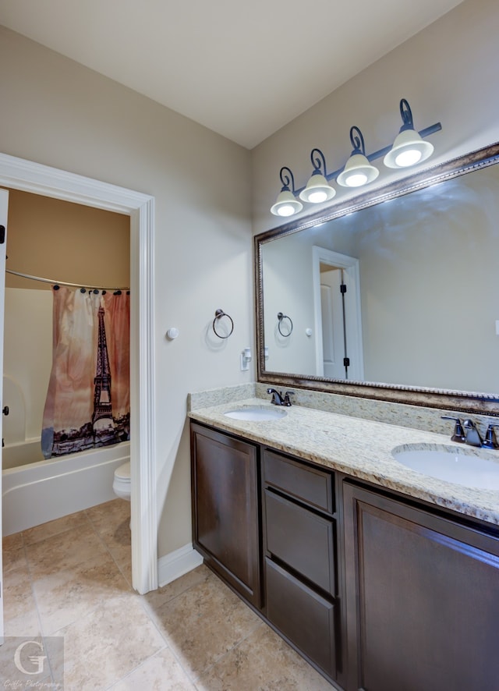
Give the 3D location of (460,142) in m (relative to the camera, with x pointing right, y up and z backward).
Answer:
(0.87, 0.83, -1.23)

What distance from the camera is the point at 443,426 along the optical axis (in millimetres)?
1279

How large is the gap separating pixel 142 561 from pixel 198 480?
19.0 inches

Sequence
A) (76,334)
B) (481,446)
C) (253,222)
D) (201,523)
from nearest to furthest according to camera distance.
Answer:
(481,446) < (201,523) < (253,222) < (76,334)

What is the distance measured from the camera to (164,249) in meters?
1.74

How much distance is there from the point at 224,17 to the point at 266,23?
183mm

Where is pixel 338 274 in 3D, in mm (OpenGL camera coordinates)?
(515, 412, -1727)

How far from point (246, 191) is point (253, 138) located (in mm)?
340

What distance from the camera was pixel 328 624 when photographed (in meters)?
1.08

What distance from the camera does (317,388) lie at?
1.80 metres

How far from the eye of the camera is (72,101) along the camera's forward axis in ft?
4.82

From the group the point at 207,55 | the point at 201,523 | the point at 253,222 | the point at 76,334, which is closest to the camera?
the point at 207,55

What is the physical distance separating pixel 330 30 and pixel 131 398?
2.03 metres

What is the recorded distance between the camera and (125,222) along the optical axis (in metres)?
3.21

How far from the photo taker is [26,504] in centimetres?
218

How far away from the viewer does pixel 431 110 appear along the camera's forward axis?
1307 millimetres

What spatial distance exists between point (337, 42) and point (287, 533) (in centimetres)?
223

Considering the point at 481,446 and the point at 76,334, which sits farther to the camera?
the point at 76,334

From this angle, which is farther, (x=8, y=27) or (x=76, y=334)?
(x=76, y=334)

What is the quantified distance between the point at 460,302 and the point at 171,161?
1727 mm

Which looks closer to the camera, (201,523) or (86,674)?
(86,674)

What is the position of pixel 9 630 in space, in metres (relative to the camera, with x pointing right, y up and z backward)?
(-1.11, -1.32, -1.39)

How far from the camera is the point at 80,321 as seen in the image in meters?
2.66
